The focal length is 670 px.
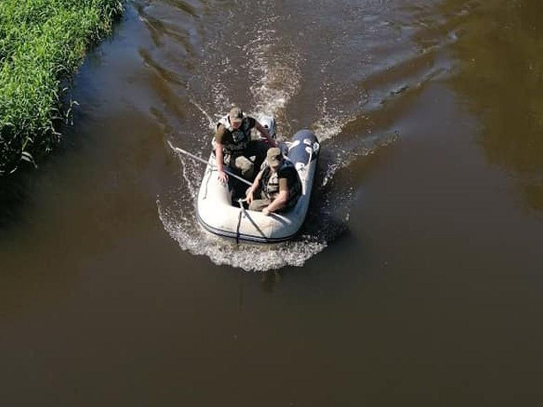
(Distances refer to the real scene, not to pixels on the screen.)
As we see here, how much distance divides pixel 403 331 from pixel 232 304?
2013 mm

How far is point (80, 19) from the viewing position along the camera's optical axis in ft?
42.3

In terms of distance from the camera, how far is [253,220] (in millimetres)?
8541

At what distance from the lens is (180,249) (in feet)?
28.3

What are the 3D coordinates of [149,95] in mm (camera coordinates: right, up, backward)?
(-2082, 1835, -11480)

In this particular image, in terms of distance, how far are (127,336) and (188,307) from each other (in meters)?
0.77

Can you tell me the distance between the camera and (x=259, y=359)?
728cm

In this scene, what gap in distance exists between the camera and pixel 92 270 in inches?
328

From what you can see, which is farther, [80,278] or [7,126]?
[7,126]

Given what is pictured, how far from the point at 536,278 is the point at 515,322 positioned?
0.83 meters

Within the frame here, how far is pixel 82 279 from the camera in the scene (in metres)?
8.22

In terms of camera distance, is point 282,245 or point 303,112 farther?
point 303,112

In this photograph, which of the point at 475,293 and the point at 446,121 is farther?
the point at 446,121

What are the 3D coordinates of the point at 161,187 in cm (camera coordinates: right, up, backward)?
(-157, 24, -968)

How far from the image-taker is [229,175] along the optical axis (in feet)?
30.0

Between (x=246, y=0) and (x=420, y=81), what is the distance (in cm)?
432

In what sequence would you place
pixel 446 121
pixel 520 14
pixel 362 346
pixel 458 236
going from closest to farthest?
pixel 362 346 → pixel 458 236 → pixel 446 121 → pixel 520 14

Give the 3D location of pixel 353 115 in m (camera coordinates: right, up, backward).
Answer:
(1.35, 1.46, -11.02)

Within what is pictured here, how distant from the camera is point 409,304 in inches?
311

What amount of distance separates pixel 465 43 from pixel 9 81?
8.37m

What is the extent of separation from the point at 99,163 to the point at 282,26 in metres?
5.09

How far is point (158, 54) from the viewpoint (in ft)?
41.0

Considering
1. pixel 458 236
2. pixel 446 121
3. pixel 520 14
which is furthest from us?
pixel 520 14
